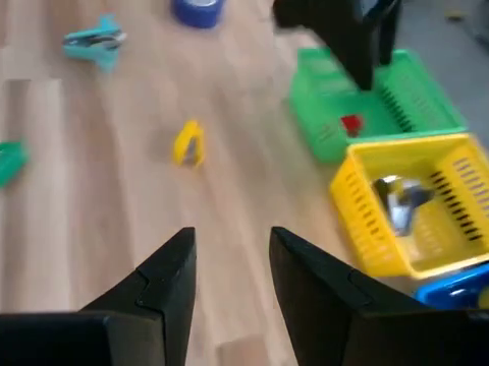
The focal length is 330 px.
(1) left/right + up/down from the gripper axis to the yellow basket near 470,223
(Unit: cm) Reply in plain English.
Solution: It's 24.6cm right and 9.2cm down in the gripper's frame.
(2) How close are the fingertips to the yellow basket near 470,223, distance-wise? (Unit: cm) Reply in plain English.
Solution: That's about 32.3cm.
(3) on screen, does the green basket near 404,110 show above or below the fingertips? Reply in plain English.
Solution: In the image, the green basket near 404,110 is above the fingertips.
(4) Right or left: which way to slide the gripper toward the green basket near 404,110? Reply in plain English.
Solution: Right, I think.
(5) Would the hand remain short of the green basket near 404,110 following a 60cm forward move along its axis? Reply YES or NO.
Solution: NO
